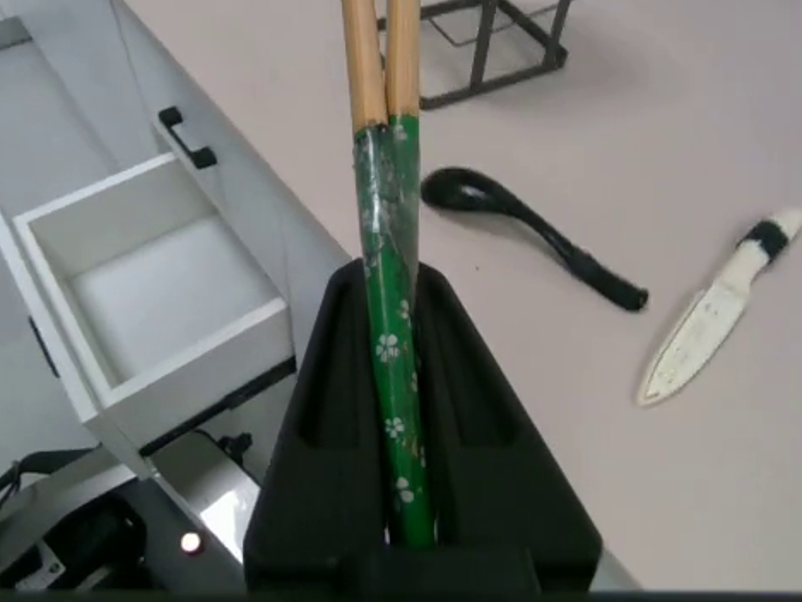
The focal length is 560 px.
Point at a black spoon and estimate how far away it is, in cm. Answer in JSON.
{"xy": [457, 188], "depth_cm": 37.9}
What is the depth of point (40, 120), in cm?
152.1
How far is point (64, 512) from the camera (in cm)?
80.9
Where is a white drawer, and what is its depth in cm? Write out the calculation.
Position in the image: (156, 305)
Edges: (67, 195), (213, 404)
Size in the image = sqrt((213 - 67)^2 + (404 - 195)^2) = 255 px
True size: about 35.0 cm
Depth = focal length * true size / size in the image = 560 * 35.0 / 255 = 76.9 cm
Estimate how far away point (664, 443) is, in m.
0.307
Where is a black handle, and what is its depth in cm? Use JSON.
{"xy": [202, 158], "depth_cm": 59.7}
